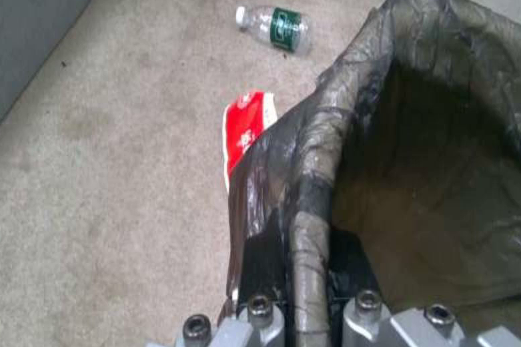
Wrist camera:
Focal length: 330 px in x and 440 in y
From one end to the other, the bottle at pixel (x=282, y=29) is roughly 179 millimetres.
